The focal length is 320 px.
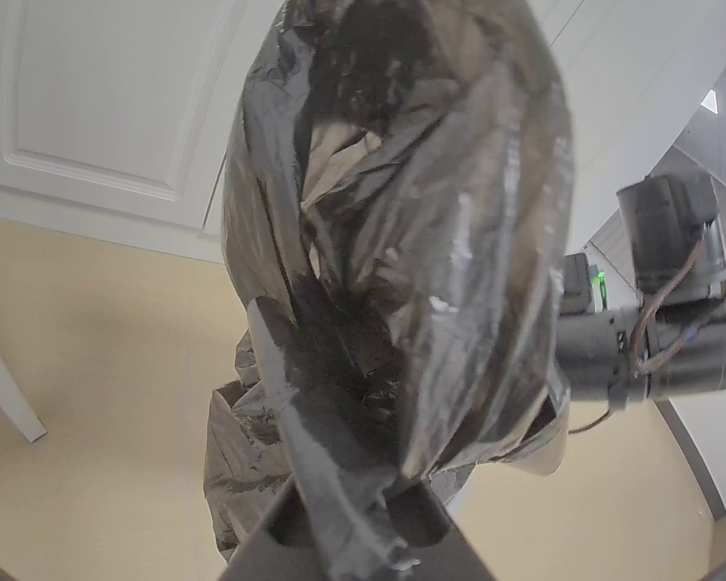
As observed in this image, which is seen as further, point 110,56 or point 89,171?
point 89,171

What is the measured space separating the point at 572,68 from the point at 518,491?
86.5cm

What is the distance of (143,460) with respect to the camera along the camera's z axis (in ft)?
1.05

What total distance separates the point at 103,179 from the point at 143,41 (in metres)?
0.22

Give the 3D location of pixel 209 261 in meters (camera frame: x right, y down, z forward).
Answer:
(-0.302, -0.053, 0.584)

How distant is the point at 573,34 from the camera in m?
0.39

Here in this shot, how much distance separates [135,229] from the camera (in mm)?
472

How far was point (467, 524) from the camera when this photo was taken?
486 mm

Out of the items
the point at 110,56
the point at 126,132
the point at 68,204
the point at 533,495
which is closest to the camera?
the point at 110,56

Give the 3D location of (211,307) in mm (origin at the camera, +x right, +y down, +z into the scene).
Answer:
(-265, 33, 525)

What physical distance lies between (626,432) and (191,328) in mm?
1608

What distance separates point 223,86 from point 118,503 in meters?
0.53

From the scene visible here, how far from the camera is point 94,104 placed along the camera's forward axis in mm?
296

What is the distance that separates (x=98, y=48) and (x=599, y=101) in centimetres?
89.2

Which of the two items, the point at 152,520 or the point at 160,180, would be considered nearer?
the point at 152,520

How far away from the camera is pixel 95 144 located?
0.34 metres

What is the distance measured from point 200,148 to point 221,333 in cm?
29.6

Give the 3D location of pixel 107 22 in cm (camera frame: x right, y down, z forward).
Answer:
(-30.5, -31.1, 22.8)

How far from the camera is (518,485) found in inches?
23.99

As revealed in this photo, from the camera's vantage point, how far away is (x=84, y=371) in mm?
338

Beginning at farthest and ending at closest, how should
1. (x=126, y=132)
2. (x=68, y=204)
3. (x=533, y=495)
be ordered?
(x=533, y=495), (x=68, y=204), (x=126, y=132)

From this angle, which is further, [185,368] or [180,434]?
[185,368]

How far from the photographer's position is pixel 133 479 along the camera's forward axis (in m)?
0.30
